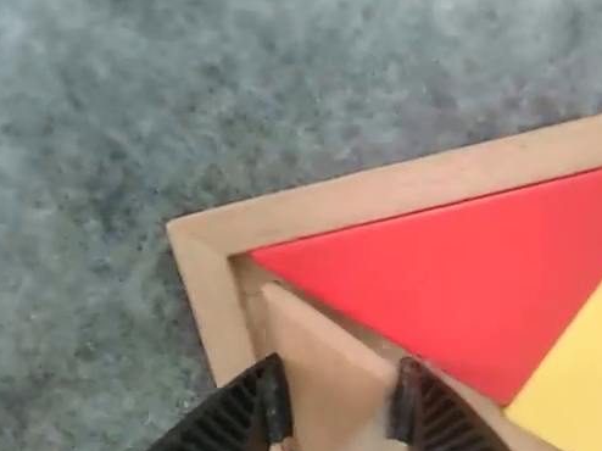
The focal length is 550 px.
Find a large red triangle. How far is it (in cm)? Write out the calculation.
Pixel: (474, 283)
Edges: (472, 200), (517, 391)
Span in the image = √((517 − 472)² + (391 − 200)²) = 196 px
Physical span ≈ 4.6 cm
Distance = focal length × physical span ÷ span in the image = 550 × 4.6 ÷ 196 = 12.9 cm
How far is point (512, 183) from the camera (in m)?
0.12
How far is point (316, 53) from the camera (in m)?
0.12
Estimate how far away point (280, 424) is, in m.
0.12
